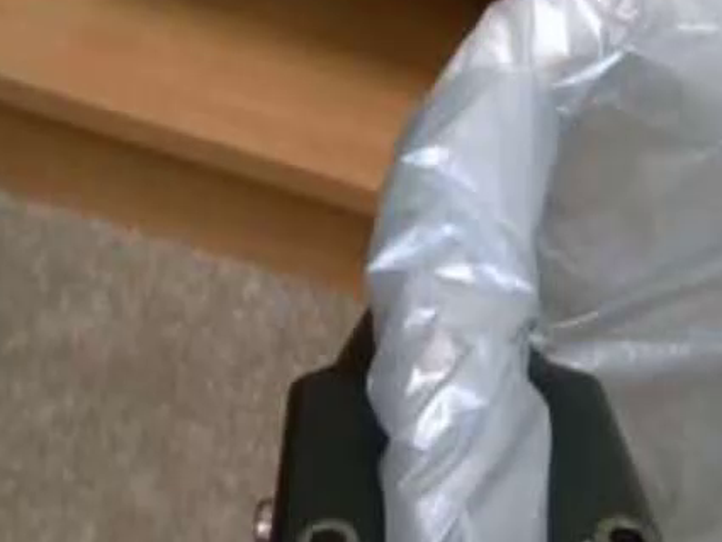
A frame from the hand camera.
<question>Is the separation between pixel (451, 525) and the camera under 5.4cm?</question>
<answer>No.</answer>
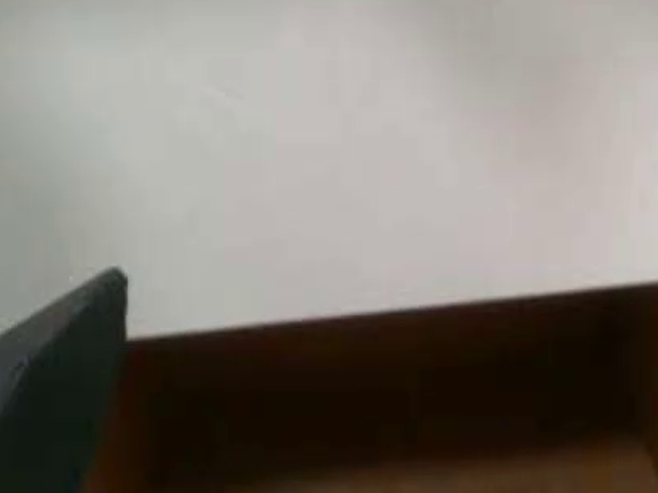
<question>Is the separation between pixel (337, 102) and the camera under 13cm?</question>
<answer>No.</answer>
